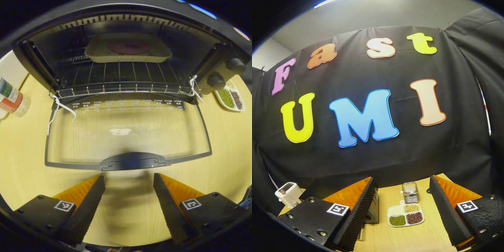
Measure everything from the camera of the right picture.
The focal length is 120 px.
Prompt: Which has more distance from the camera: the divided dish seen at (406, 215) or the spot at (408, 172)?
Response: spot at (408, 172)

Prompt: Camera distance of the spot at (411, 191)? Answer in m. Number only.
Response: 0.455

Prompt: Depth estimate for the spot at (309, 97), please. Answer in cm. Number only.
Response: 60.4

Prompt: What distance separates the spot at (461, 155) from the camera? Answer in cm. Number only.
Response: 59.2

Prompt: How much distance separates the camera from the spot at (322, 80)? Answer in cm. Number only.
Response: 60.6

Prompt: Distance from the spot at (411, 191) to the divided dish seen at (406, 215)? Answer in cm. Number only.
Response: 14.4

